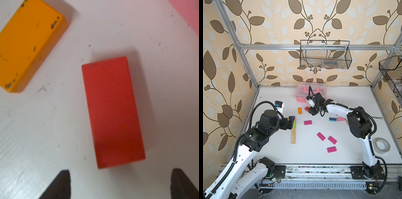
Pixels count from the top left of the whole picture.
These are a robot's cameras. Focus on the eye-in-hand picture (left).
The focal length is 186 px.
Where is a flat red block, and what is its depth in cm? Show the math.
Location: (113, 112)
Opposite edges: (89, 116), (137, 108)
Size in pixels = √((137 − 89)² + (116 − 108)²) = 49 px
Physical size ≈ 3.0 cm
Distance from the camera = focal length × physical size ÷ size in pixels = 186 × 3.0 ÷ 49 = 11.4 cm
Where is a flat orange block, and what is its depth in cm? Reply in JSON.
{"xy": [22, 42], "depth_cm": 12.2}
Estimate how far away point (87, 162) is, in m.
0.126
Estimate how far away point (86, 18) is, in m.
0.138
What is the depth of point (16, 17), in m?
0.124
